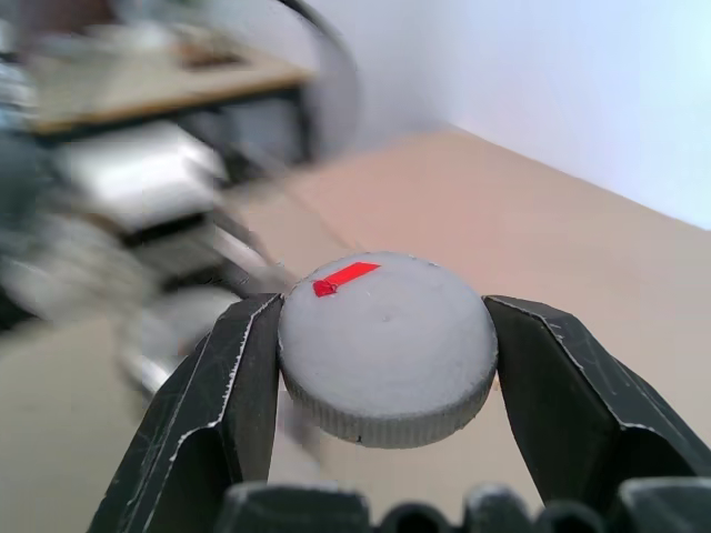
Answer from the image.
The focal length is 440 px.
Prompt: So how far away from us is the round grey lid in this picture? Round it.
Response: 4 inches

Prompt: How wide must the gripper open to fit around the round grey lid? Round it.
Response: 2 inches

